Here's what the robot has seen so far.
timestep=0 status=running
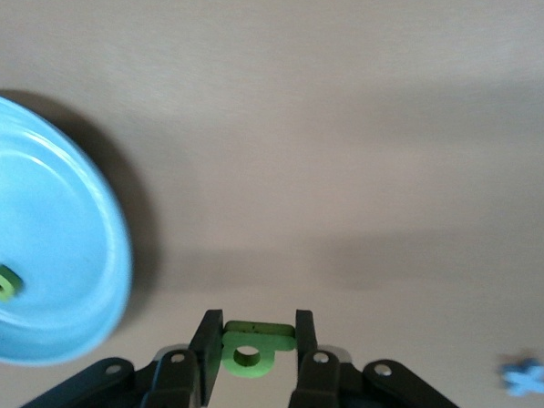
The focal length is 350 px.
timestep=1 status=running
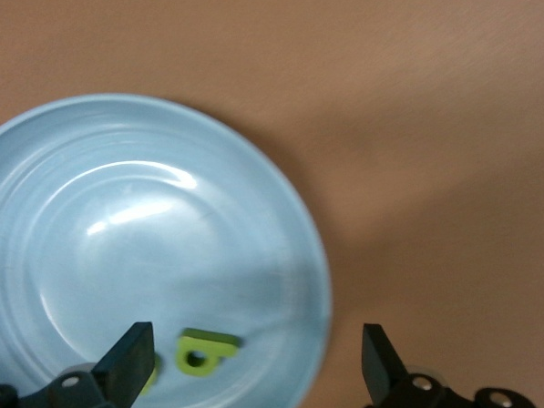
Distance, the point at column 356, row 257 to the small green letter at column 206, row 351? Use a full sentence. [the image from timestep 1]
The segment joining the point at column 356, row 257 and the small green letter at column 206, row 351 has a length of 9.6cm.

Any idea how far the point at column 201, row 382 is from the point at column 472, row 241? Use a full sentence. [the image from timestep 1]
The vector from the point at column 201, row 382 to the point at column 472, row 241 has a length of 16.9cm.

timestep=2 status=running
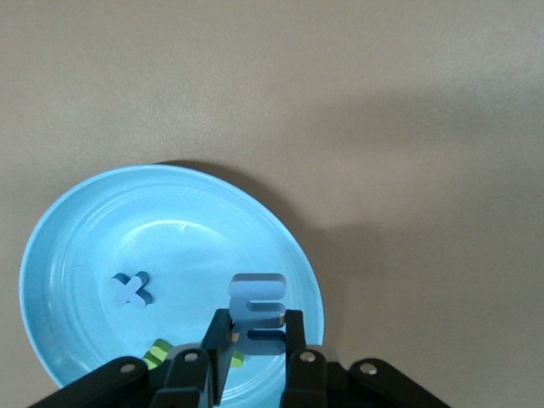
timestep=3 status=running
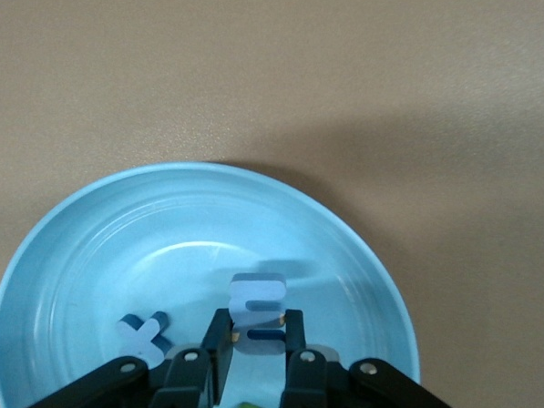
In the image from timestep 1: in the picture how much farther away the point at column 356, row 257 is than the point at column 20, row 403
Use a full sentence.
The point at column 356, row 257 is farther from the camera than the point at column 20, row 403 by 9.0cm.

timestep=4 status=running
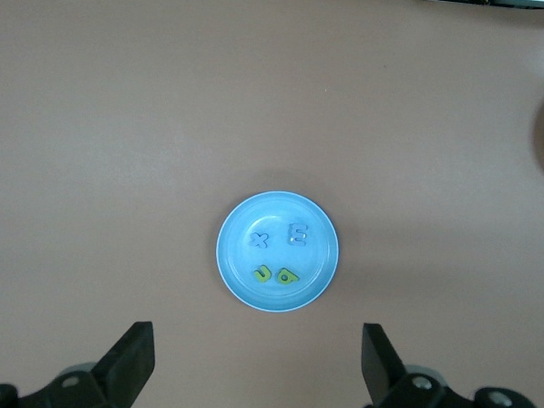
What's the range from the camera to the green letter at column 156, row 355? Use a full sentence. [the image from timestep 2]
The scene depth at the green letter at column 156, row 355 is 25.2cm.

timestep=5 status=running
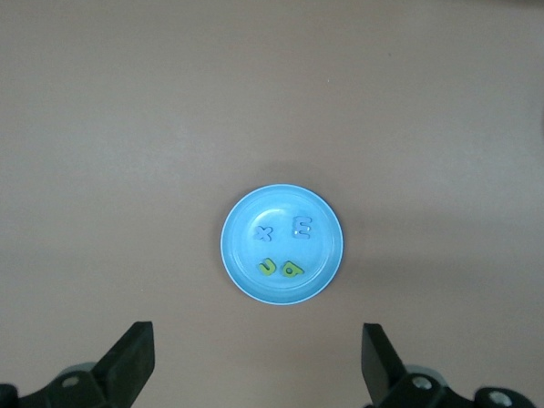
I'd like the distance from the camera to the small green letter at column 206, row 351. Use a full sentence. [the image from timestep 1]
The camera is separated from the small green letter at column 206, row 351 by 19.0cm.

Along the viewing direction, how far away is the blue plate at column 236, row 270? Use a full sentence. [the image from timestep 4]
Relative to the camera, the blue plate at column 236, row 270 sits at a depth of 59.4cm.

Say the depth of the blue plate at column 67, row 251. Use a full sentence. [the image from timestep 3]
From the lens, the blue plate at column 67, row 251 is about 17.4cm away.

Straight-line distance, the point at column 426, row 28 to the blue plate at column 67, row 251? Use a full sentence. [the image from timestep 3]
The Euclidean distance from the point at column 426, row 28 to the blue plate at column 67, row 251 measures 19.8cm.

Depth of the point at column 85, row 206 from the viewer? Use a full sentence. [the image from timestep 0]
The distance from the camera to the point at column 85, row 206 is 24.2cm.

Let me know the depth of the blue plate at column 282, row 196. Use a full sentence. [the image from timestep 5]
The distance between the camera and the blue plate at column 282, row 196 comes out to 58.7cm.

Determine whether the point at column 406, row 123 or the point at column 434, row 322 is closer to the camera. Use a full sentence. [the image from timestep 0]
Between the point at column 406, row 123 and the point at column 434, row 322, the lens is nearest to the point at column 406, row 123.

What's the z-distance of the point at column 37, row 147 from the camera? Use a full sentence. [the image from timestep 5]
Relative to the camera, the point at column 37, row 147 sits at a depth of 59.8cm.

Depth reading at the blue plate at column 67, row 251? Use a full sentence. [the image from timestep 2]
From the lens, the blue plate at column 67, row 251 is about 24.1cm away.

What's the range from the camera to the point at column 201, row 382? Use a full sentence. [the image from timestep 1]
The point at column 201, row 382 appears at a camera distance of 19.8cm.

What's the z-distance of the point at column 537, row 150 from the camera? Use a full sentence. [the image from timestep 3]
The camera is separated from the point at column 537, row 150 by 15.8cm.

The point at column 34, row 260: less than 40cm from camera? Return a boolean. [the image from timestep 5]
false

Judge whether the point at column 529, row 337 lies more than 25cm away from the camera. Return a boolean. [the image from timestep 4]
true

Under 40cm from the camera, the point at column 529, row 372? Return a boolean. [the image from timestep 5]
false

